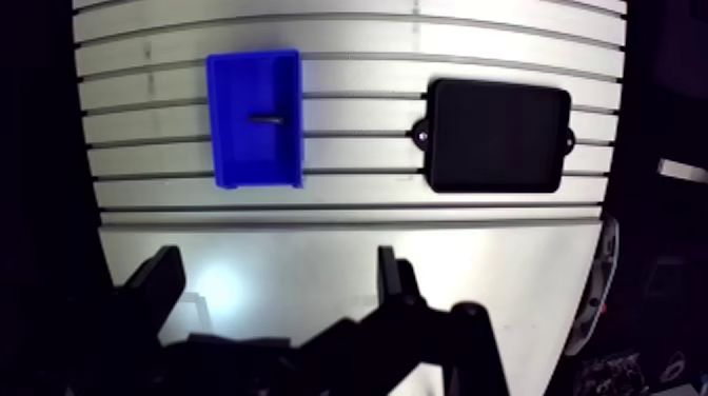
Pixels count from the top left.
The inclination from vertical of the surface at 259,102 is 88 deg.
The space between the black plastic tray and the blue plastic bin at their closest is 6 in.
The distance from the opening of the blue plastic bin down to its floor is 3 in.
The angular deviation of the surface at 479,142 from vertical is 88 deg.
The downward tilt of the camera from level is 71 deg.
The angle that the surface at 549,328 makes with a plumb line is 90 deg.
